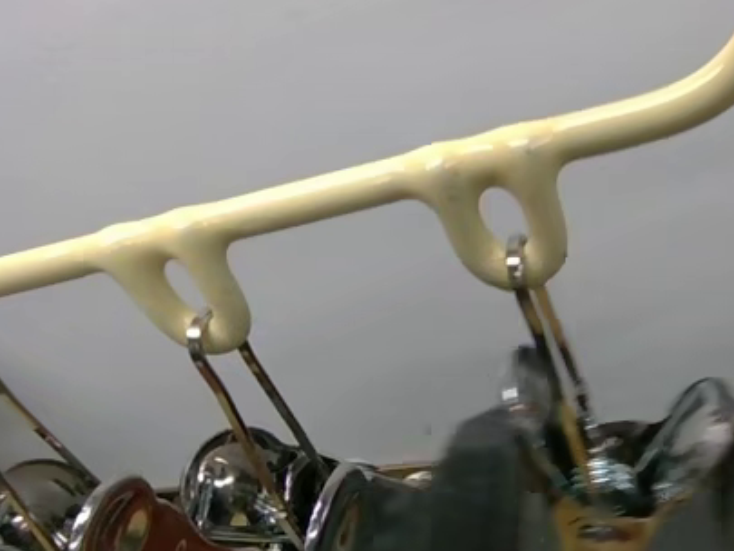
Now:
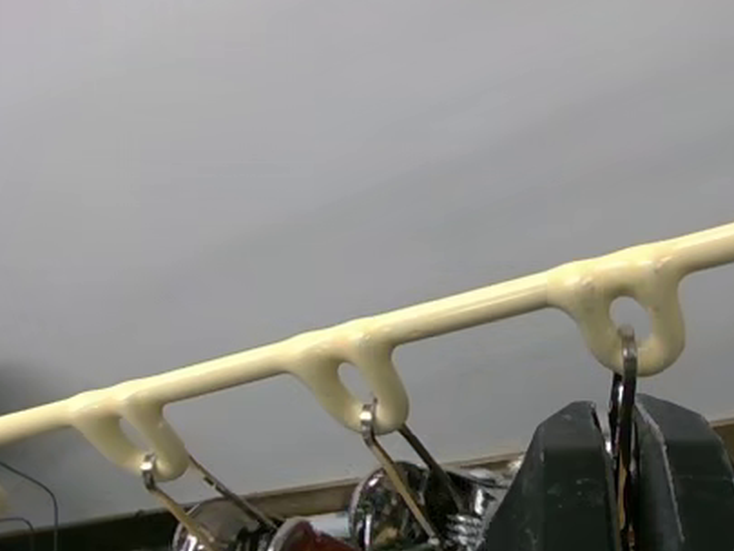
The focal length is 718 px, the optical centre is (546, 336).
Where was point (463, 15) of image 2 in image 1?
[435, 5]
